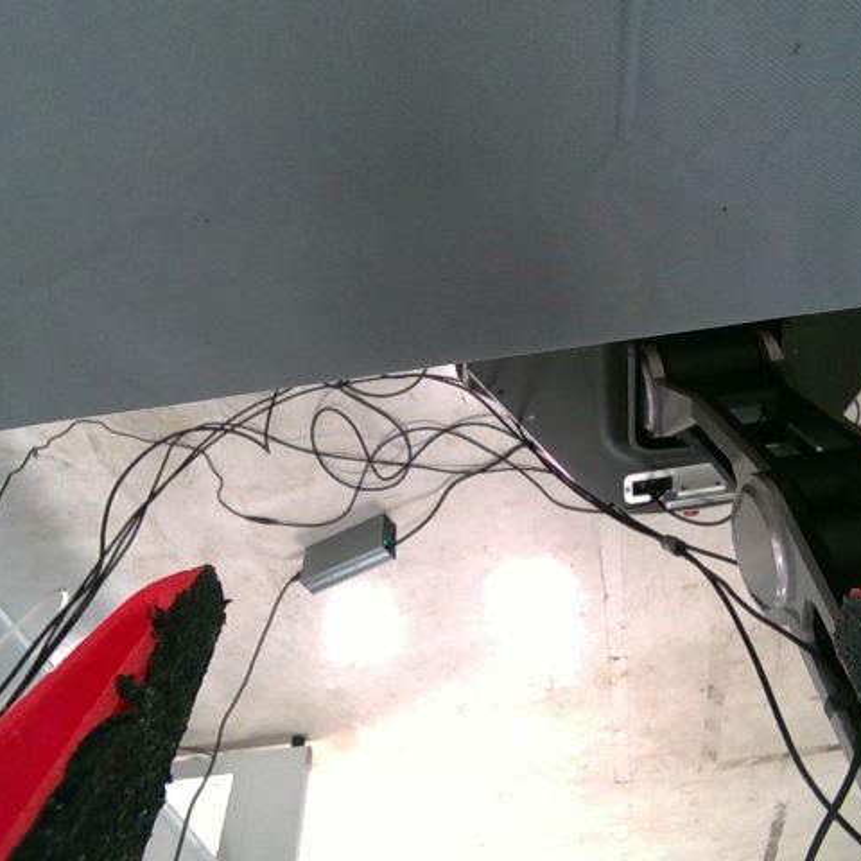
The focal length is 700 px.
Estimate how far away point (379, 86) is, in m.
0.187
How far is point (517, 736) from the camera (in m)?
1.958
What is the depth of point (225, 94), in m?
0.185
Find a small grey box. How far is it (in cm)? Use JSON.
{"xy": [366, 546], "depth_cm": 138.3}
